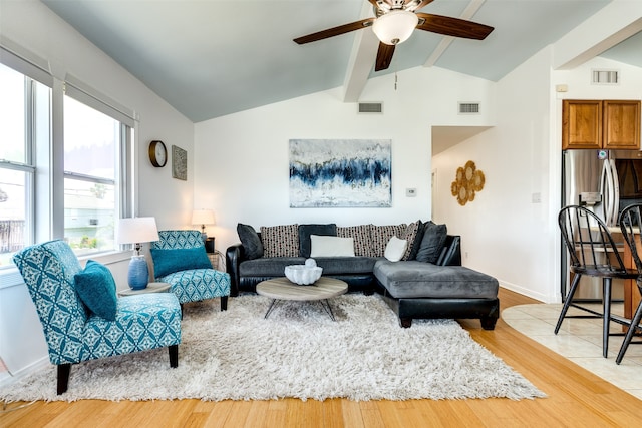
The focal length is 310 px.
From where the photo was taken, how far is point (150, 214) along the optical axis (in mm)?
3555

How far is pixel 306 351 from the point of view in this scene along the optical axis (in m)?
2.18

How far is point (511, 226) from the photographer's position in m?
4.32

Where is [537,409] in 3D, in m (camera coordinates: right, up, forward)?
(1.11, -1.00, 1.58)

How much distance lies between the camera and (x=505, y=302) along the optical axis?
364 cm

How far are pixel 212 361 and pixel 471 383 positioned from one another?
161 cm

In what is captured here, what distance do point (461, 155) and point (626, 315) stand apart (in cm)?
367

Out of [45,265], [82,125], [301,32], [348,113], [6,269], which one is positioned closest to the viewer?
[45,265]

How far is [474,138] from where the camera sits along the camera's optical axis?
5.21 metres

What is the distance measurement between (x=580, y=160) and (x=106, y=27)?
4.87 metres

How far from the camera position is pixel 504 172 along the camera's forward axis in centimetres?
446

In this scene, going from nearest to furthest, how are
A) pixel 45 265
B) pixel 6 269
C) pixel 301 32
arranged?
pixel 45 265 < pixel 6 269 < pixel 301 32

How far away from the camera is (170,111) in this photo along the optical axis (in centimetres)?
401

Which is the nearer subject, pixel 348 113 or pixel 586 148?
pixel 586 148

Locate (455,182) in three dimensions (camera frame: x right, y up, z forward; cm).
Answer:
(257, 59, 586)

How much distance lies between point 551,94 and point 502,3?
132 centimetres

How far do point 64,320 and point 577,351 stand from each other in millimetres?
3360

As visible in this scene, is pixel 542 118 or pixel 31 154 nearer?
pixel 31 154

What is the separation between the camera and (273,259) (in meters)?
3.87

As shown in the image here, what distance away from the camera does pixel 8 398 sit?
167cm

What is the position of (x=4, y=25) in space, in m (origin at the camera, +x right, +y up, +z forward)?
(-1.87, 1.11, 1.82)

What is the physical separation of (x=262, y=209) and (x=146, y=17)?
2.86 metres

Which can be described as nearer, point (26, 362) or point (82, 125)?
point (26, 362)
